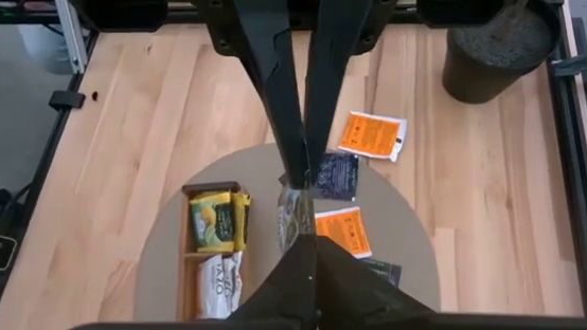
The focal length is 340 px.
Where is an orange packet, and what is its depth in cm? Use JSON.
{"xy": [374, 133], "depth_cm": 47.4}
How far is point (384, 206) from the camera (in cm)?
44.2
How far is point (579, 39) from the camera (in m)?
0.526
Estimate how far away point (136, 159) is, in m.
0.513
